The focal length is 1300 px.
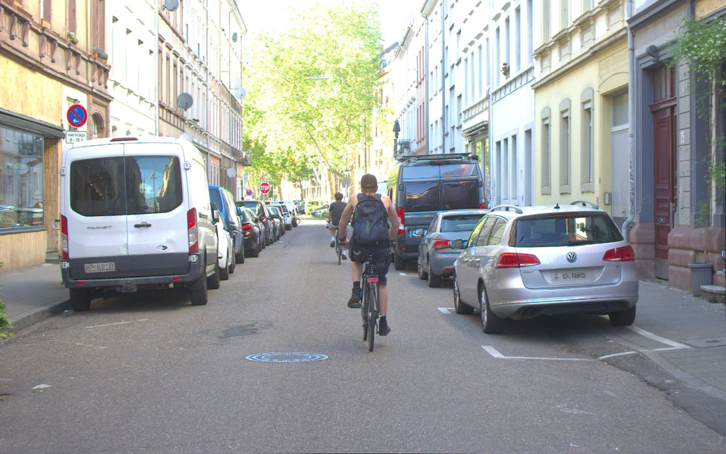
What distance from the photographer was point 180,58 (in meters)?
52.7

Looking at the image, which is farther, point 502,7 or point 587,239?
point 502,7

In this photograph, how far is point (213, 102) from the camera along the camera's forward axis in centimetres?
6612

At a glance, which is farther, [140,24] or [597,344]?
[140,24]

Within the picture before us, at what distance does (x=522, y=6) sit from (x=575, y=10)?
8664mm

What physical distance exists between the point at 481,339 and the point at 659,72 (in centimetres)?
990

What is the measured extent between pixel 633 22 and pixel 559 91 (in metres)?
8.37

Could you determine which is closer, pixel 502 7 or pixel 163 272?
pixel 163 272

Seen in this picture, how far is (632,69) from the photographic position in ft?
79.6

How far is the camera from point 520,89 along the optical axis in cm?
3995

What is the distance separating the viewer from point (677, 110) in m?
22.4

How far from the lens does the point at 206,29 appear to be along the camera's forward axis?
6329cm

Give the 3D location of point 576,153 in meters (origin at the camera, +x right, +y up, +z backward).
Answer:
(5.15, 1.63, -30.83)

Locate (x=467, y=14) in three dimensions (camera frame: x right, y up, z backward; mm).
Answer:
(4528, 8754, -55018)

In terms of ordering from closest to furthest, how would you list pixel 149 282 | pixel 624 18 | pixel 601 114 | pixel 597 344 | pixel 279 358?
pixel 279 358 → pixel 597 344 → pixel 149 282 → pixel 624 18 → pixel 601 114

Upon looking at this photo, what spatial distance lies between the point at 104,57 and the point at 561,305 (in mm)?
22772

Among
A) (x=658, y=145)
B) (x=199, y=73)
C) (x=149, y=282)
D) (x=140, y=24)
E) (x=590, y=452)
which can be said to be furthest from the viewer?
(x=199, y=73)

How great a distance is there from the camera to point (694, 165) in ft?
66.6

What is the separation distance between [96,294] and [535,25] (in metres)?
20.5

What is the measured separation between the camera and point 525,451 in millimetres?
8052

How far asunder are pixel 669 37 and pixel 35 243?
13.4m

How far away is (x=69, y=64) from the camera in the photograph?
30.6m

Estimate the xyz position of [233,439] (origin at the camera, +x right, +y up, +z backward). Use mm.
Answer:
(-813, -1377, -8274)
